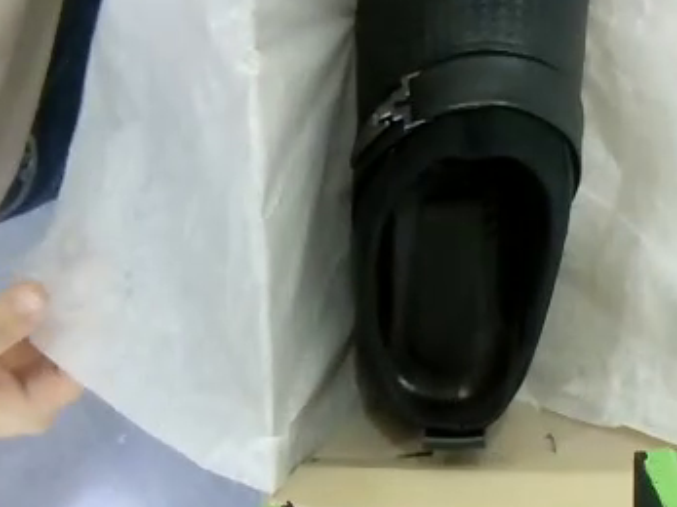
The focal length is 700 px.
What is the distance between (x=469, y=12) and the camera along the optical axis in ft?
0.690

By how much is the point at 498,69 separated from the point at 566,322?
0.127m

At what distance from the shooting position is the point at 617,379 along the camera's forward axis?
26.8 cm

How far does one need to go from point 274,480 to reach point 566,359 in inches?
5.24

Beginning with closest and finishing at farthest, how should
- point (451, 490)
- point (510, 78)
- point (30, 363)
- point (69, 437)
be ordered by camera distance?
point (510, 78) < point (451, 490) < point (30, 363) < point (69, 437)

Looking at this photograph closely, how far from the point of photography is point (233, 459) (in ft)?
0.814

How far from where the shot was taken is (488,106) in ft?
0.653

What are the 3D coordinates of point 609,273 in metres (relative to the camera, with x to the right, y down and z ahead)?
(0.108, 0.006, 0.267)

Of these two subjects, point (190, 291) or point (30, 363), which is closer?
point (190, 291)

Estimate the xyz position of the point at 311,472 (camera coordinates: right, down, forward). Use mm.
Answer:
(-11, 79, 248)

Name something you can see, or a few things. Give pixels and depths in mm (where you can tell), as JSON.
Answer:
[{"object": "tissue paper", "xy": [174, 234]}, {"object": "boxed shoe", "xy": [475, 137], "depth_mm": 199}]

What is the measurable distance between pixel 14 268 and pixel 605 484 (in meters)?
1.379

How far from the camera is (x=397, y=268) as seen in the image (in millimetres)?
225

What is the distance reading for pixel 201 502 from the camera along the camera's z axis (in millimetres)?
1419

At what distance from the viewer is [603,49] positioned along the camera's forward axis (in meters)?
0.256

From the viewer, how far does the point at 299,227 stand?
9.12 inches

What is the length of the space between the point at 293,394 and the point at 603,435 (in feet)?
0.427

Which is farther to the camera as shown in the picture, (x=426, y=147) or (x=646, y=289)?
(x=646, y=289)
